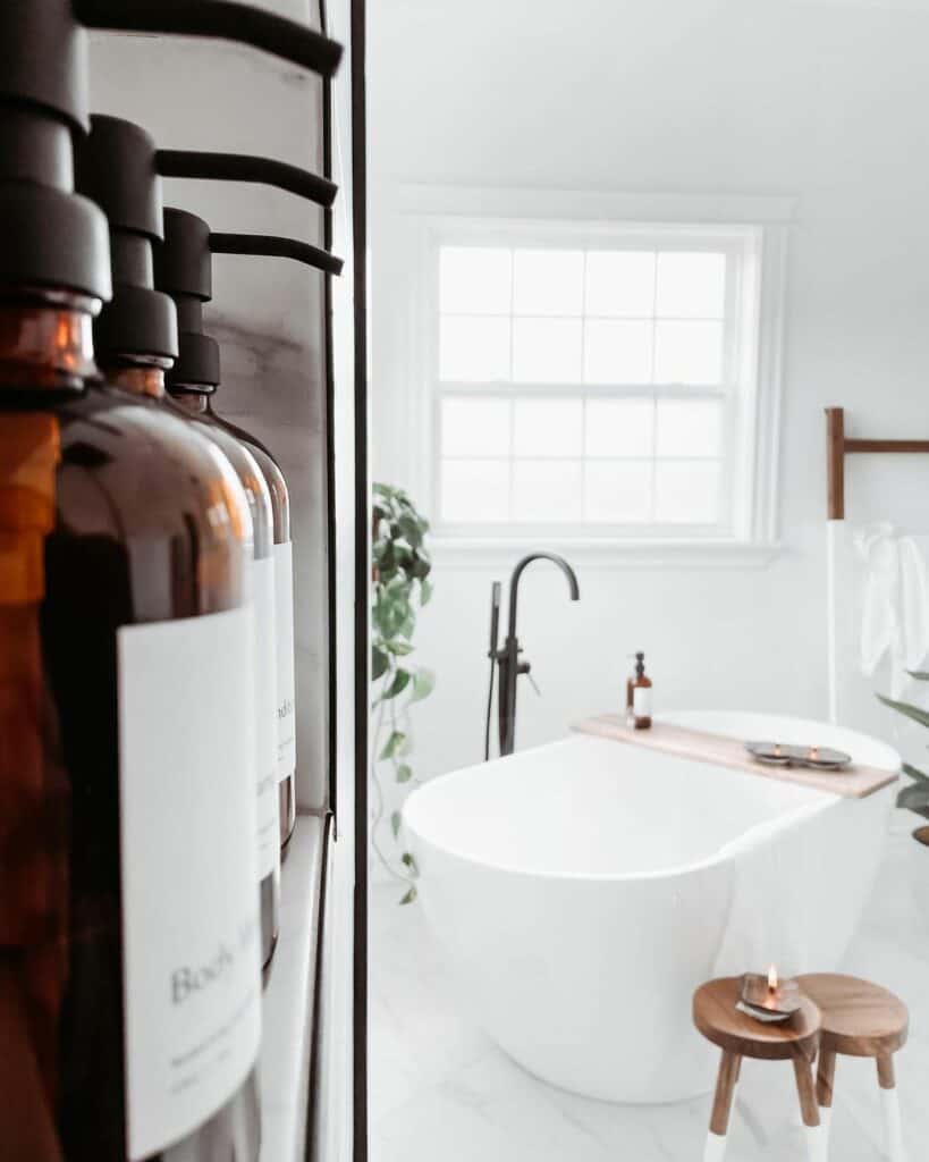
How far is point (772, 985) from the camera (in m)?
1.734
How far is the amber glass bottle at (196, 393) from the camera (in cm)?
36.5
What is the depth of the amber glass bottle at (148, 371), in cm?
24.5
